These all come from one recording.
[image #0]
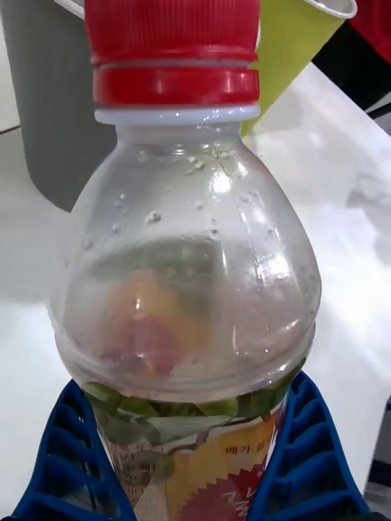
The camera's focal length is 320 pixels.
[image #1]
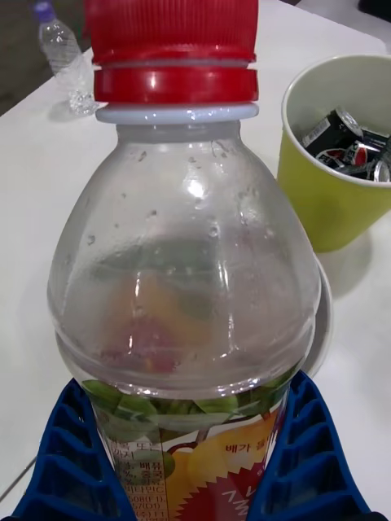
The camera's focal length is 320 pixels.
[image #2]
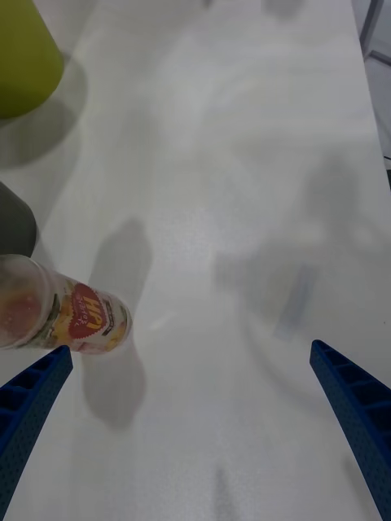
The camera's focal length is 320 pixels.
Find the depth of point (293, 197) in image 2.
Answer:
0.358 m
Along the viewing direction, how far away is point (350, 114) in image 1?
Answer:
0.455 m
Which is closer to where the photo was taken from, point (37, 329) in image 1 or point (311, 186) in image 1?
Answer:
point (311, 186) in image 1
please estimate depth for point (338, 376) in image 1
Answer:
0.472 m
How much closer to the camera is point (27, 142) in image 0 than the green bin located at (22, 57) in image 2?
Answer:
0.106 m
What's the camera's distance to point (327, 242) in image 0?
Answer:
0.547 m
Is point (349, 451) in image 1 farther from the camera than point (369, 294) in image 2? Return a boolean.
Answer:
true
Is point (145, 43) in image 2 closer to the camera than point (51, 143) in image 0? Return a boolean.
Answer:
false
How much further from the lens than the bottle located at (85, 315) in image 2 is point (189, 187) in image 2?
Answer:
0.122 m
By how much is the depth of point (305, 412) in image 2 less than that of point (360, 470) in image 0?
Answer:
0.082 m
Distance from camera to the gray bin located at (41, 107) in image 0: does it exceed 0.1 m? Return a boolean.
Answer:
true
